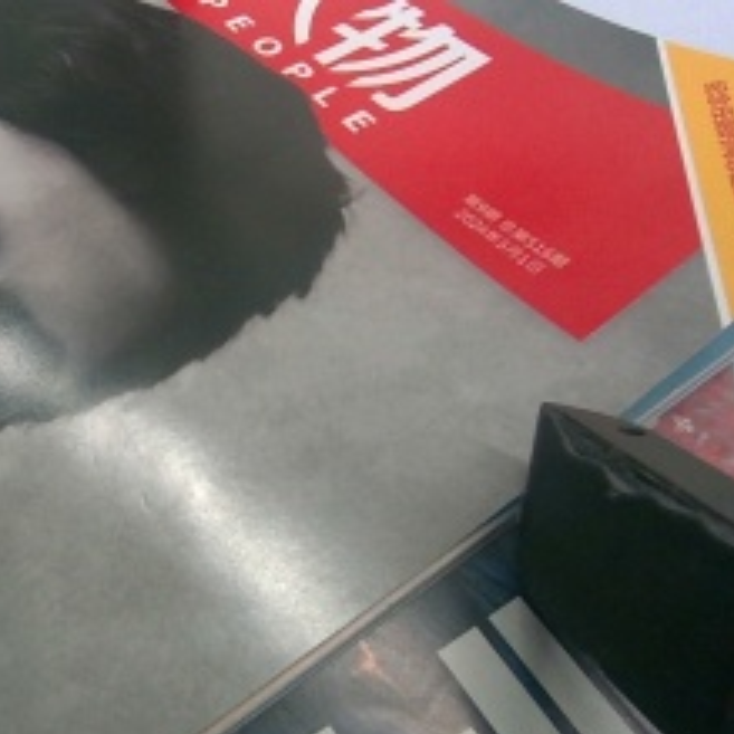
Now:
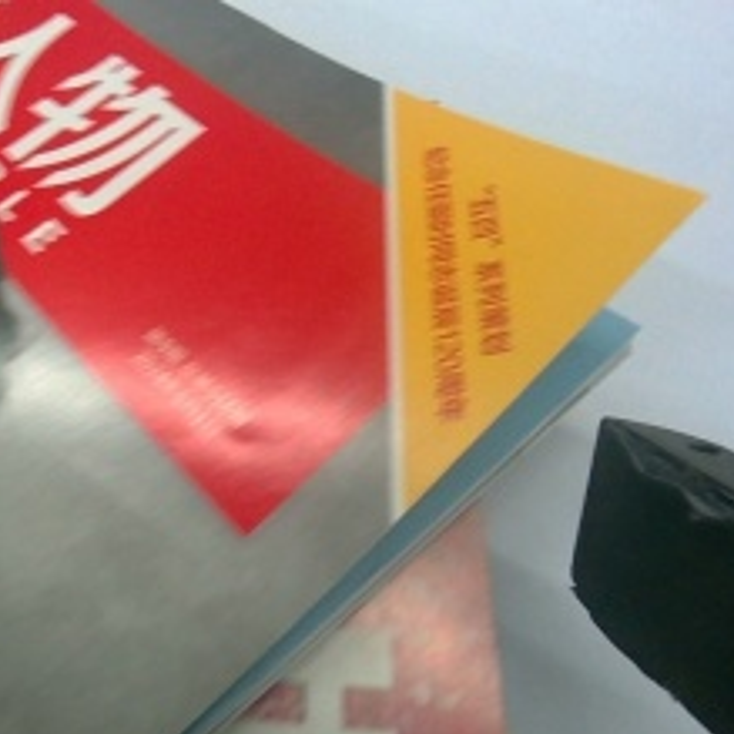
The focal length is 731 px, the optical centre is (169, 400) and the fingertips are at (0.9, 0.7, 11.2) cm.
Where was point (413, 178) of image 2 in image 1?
[696, 102]
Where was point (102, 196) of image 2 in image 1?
[406, 98]
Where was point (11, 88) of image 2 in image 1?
[310, 12]
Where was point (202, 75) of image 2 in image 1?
[484, 20]
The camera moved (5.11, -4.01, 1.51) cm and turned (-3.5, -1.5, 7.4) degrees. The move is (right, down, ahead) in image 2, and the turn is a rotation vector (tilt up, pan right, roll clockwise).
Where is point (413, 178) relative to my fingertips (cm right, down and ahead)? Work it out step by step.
Same point in image 1: (696, 102)
Lens distortion: small
With the camera's turn undone = (696, 102) rotated by (3.5, 1.5, -7.4) degrees = (694, -29)
Shift in x = 694 − 413 = 281 px
Pixels from centre = 694 − 169 = 525 px
Depth = (focal length × move right − pixels from centre × move ahead) / shift = (731 × 5.11 − 525 × 1.51) / 281 = (3735.41 − 792.75) / 281 = 2942.66 / 281 = 10.5 cm
Right of the camera = (x − centre x) × depth / focal length = (413 − 169) × 10.5 / 731 = 3.5 cm
Down from the camera = (y − centre y) × depth / focal length = (178 − 400) × 10.5 / 731 = -3.2 cm
Offset = (right, down, depth) − fingertips = (3.5, -3.2, 10.5) − (0.9, 0.7, 11.2) = (2.6, -3.9, -0.7) cm
Between the fingers? no
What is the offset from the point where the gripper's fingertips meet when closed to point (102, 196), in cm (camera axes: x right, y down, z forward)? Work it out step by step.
Same point in image 1: (406, 98)
Lens distortion: small
With the camera's turn undone = (406, 98) rotated by (3.5, 1.5, -7.4) degrees = (389, 11)
Shift in x = 389 − 102 = 287 px
Pixels from centre = 389 − 169 = 220 px
Depth = (focal length × move right − pixels from centre × move ahead) / shift = (731 × 5.11 − 220 × 1.51) / 287 = (3735.41 − 332.2) / 287 = 3403.21 / 287 = 11.9 cm
Right of the camera = (x − centre x) × depth / focal length = (102 − 169) × 11.9 / 731 = -1.1 cm
Down from the camera = (y − centre y) × depth / focal length = (196 − 400) × 11.9 / 731 = -3.3 cm
Offset = (right, down, depth) − fingertips = (-1.1, -3.3, 11.9) − (0.9, 0.7, 11.2) = (-2.0, -4.0, 0.7) cm
Between the fingers? no
